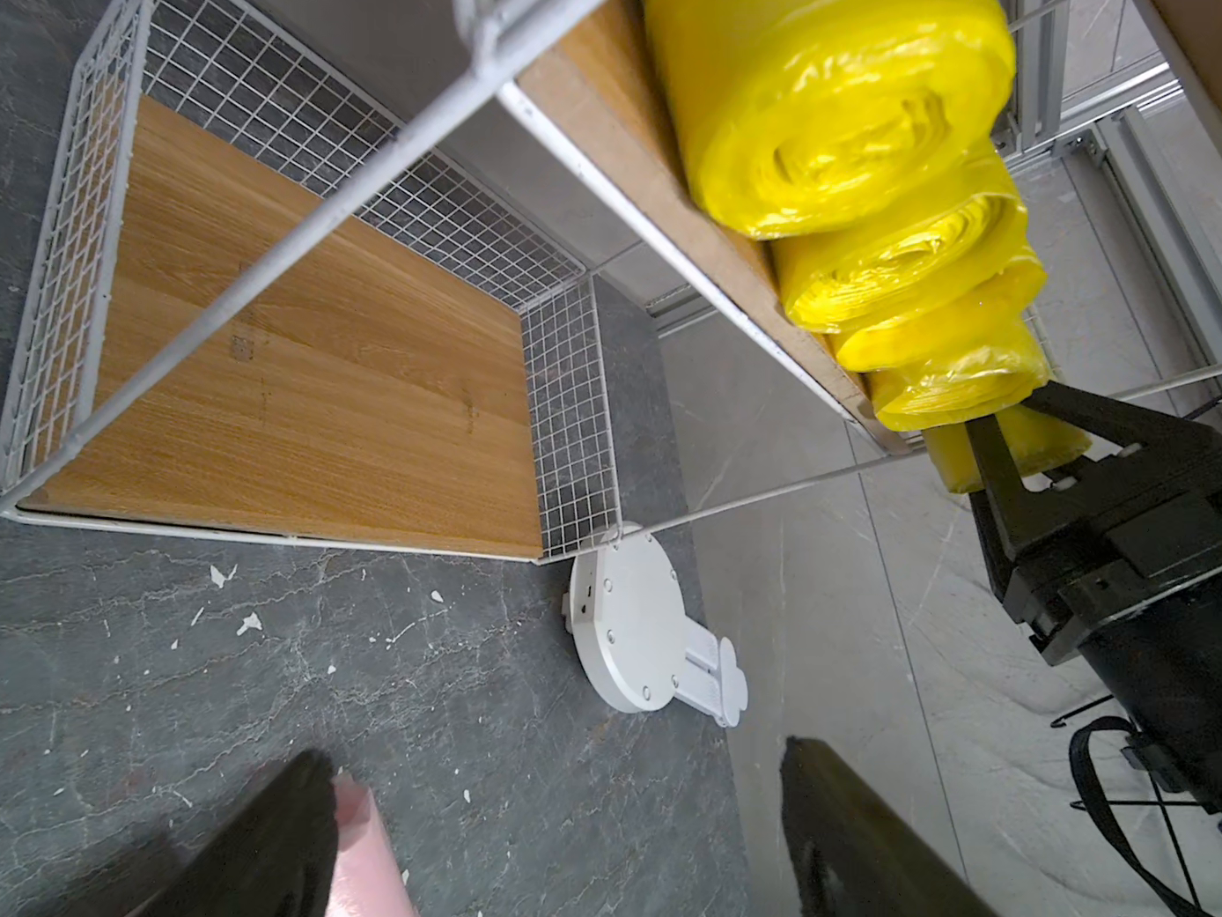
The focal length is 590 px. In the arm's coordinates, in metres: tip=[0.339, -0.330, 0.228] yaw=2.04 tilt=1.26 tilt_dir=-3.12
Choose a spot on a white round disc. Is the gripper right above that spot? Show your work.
White round disc: pixel (626, 622)
Going straight down, the gripper lands at: (72, 820)
Error right in the image: about 0.273 m
Error up in the image: about 0.119 m
Image right, in the arm's axes = (cos(yaw), sin(yaw)) = (cos(2.04), sin(2.04)) = (-0.452, 0.892)
Image up, in the arm's axes = (-sin(yaw), cos(yaw)) = (-0.892, -0.452)
Move = error right * image right + error up * image up = 0.273 * (-0.452, 0.892) + 0.119 * (-0.892, -0.452) = (-0.230, 0.190) m
Goal = tip + move = (0.339, -0.330) + (-0.230, 0.190) = (0.109, -0.140) m
Distance to move = sqrt((-0.230)^2 + 0.190^2) = 0.298 m
Lined up (within 0.02 m)? 0.298 >= 0.02, so no
